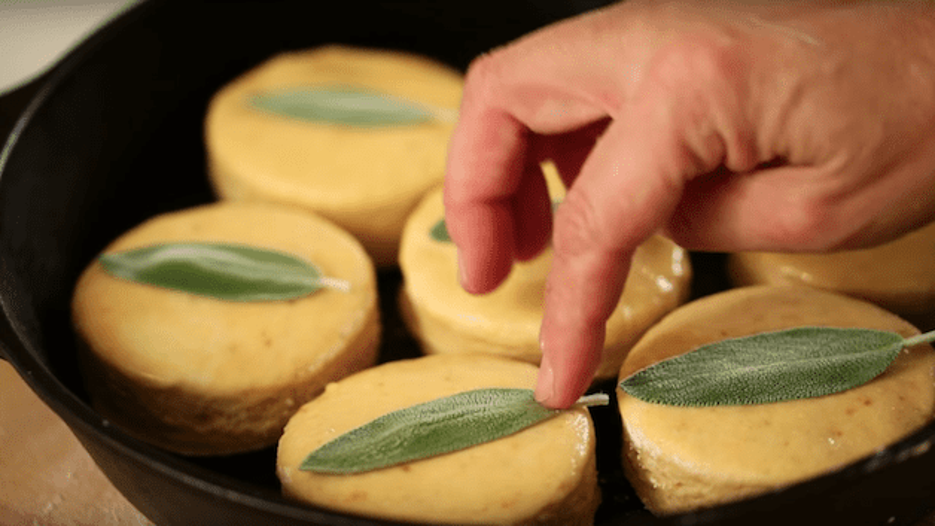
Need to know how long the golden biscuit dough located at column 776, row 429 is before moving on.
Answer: about 64 millimetres
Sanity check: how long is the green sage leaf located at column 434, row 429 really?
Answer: about 61 millimetres
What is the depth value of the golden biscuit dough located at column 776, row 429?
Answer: about 244 millimetres
